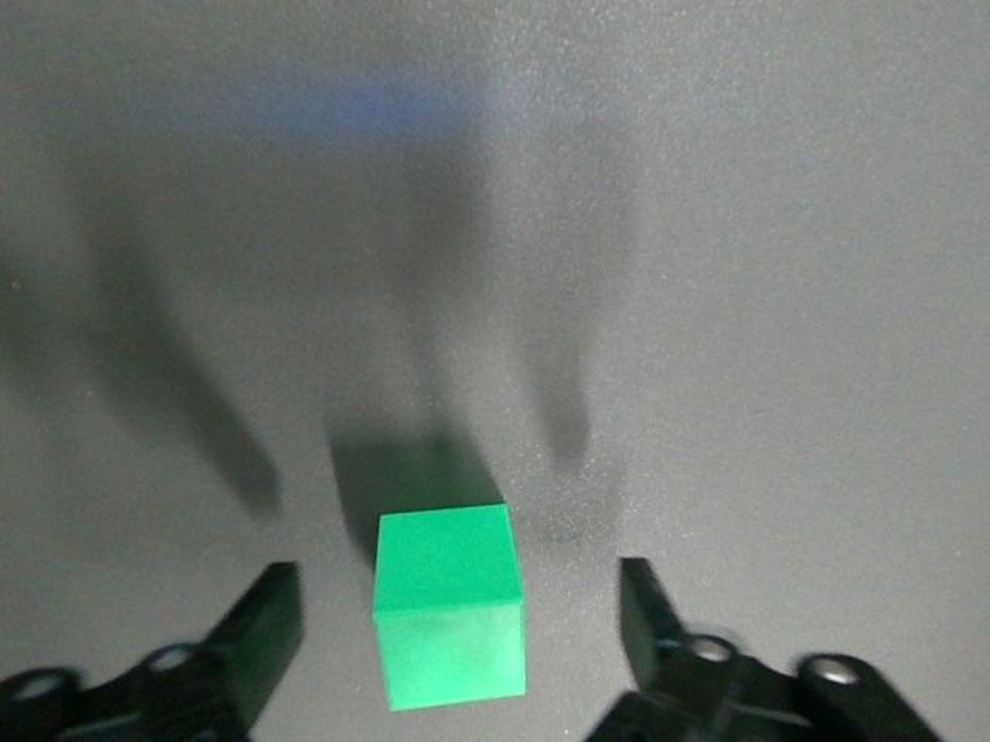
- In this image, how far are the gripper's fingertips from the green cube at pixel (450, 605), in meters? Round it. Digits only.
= 0.03
